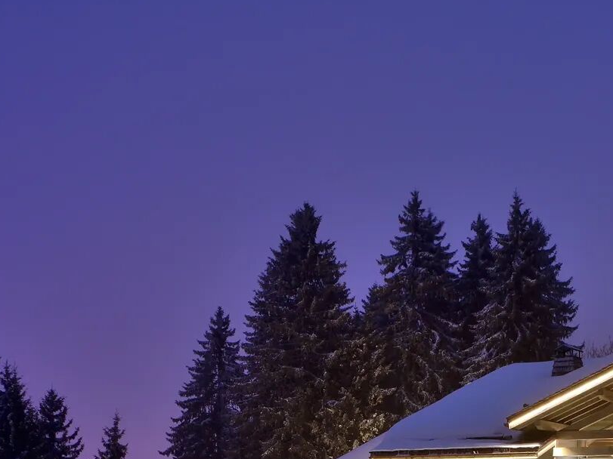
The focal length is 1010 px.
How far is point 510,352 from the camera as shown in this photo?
52.7 m

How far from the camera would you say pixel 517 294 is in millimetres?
54004

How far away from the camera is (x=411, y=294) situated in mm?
57324

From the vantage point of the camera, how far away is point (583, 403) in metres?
29.6

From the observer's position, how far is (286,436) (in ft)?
156

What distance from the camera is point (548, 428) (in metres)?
30.4

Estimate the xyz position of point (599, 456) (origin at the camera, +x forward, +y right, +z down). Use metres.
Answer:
(29.08, 8.69, 6.74)

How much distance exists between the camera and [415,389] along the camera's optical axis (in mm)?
53702

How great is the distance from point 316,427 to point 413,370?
857 centimetres

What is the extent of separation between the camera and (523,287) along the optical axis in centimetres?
5428

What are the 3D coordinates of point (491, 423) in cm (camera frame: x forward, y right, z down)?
(3249, 605, 637)

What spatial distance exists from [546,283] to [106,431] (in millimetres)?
24619

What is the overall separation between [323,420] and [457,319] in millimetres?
14162

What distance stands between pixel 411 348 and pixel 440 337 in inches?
135

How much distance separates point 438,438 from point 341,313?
18887mm

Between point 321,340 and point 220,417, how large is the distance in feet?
31.6

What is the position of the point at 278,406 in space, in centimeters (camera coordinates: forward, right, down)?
(4843, -132, 849)

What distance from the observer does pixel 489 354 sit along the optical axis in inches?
2082
